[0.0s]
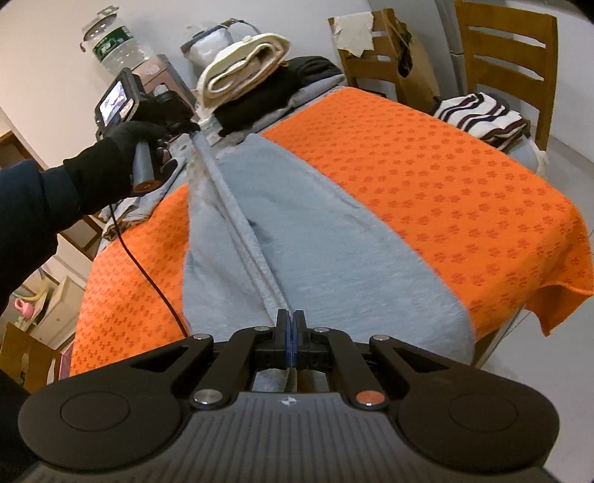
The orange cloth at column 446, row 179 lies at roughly 0.272 m from the camera.
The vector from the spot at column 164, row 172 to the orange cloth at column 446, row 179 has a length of 0.361 m.
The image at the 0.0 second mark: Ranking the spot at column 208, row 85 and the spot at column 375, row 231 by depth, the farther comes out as the spot at column 208, row 85.
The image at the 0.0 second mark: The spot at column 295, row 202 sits 0.344 m from the camera.
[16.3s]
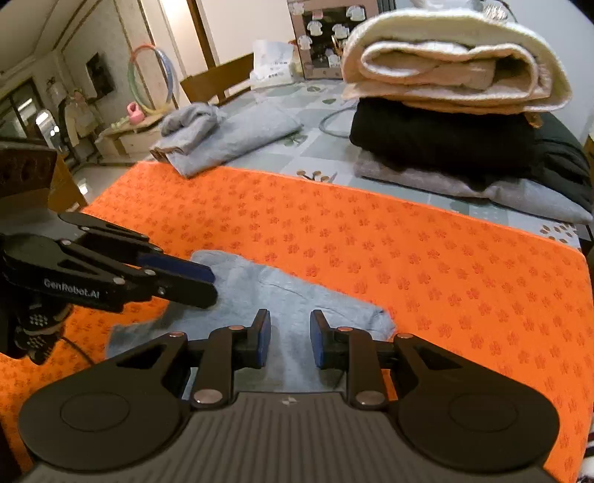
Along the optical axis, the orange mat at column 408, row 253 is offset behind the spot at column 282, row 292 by 0.045 m.
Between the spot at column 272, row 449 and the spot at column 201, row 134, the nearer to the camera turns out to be the spot at column 272, row 449.
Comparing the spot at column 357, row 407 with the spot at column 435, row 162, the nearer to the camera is the spot at column 357, row 407.
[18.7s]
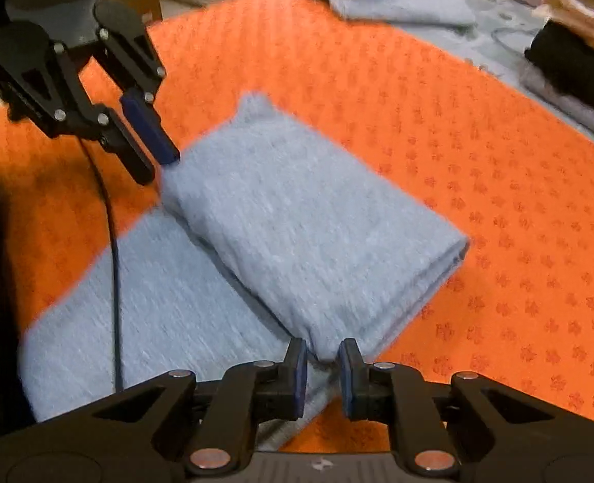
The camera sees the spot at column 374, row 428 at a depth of 0.174 m.
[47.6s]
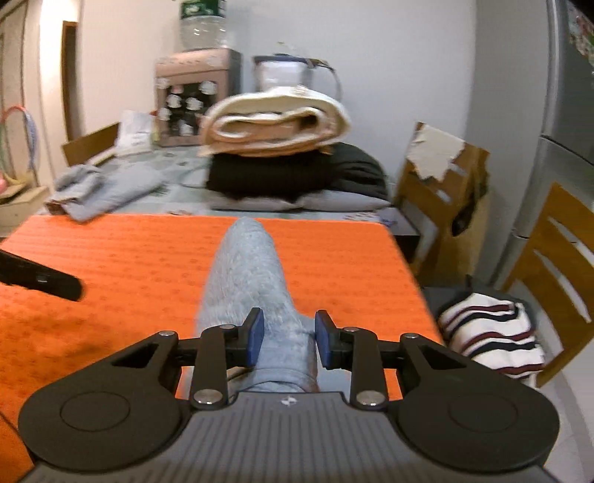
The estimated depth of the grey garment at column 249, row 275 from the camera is 0.167 m.
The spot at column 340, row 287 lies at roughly 0.319 m from the camera.
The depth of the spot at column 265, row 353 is 0.122 m.
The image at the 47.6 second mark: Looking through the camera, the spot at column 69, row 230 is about 0.402 m away.
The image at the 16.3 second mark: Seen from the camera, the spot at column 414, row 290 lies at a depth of 0.205 m.
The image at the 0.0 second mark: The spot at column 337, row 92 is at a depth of 0.554 m.
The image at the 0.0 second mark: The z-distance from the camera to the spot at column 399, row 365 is 0.066 m.
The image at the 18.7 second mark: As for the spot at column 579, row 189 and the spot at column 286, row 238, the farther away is the spot at column 579, row 189.
